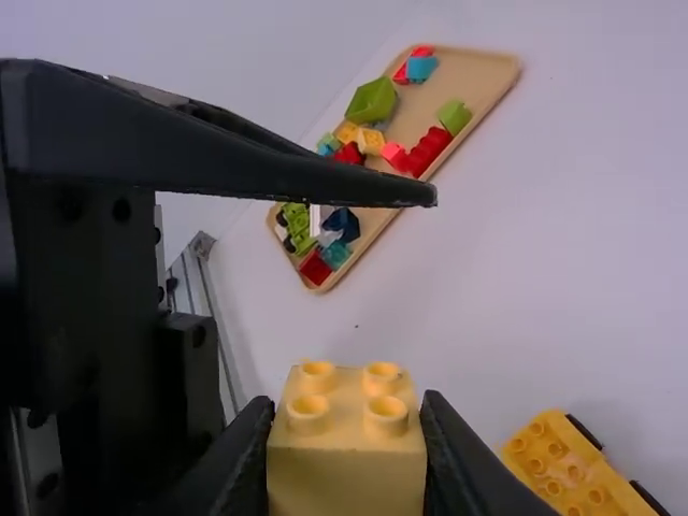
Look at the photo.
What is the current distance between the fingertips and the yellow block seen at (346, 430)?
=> 0.3 in
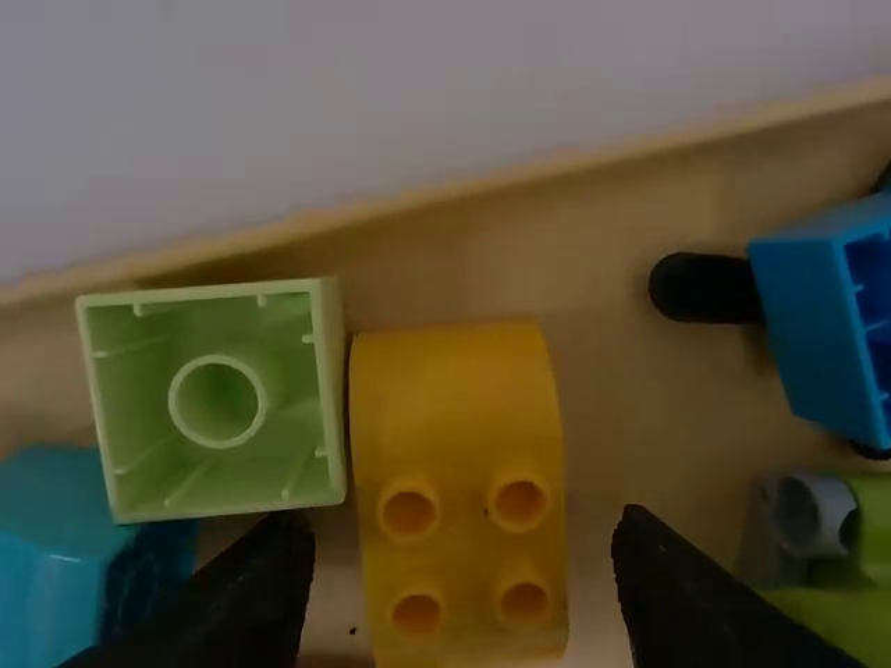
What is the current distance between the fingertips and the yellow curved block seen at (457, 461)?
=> 0.8 in
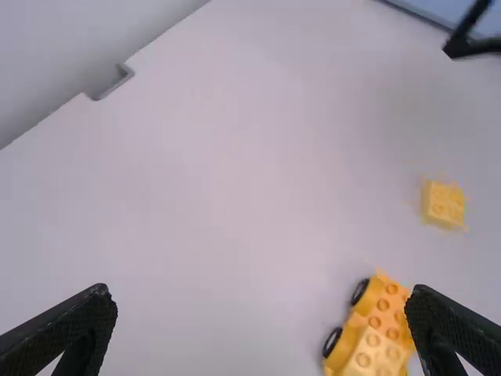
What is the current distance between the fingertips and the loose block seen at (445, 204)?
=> 10.5 in
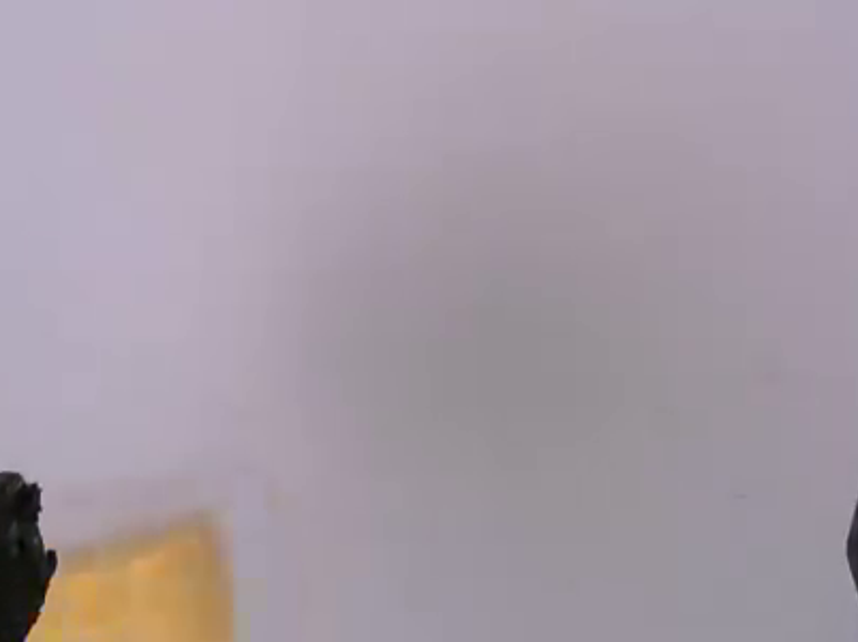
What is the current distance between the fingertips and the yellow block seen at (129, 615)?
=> 6.7 in
